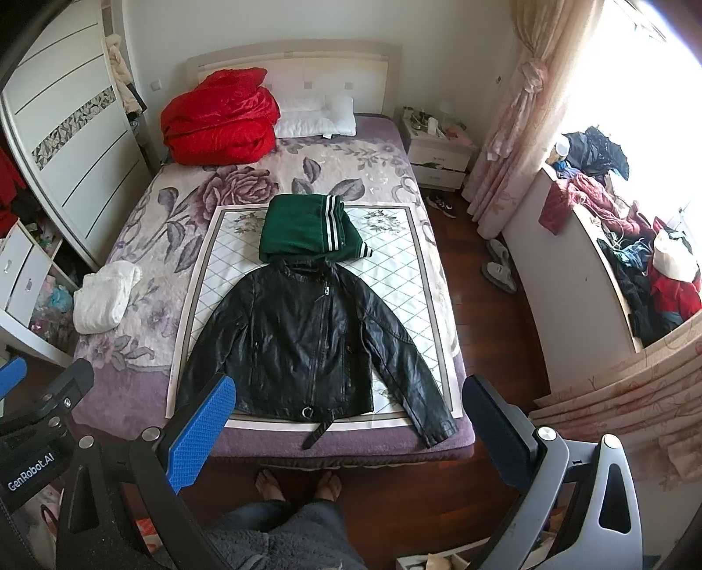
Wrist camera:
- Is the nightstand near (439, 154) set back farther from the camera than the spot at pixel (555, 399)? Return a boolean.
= true
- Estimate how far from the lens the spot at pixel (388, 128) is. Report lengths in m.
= 1.495
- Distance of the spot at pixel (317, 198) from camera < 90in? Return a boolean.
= true
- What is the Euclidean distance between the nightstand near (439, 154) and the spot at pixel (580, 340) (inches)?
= 57.1
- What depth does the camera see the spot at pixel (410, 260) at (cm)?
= 94.4
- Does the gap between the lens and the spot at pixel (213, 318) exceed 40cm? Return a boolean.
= true
